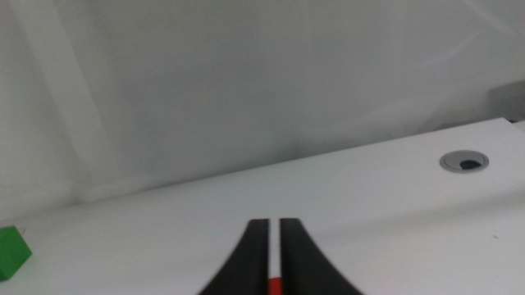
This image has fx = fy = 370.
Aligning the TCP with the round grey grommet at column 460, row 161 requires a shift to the right.
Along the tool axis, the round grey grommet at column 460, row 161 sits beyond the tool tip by 35 cm.
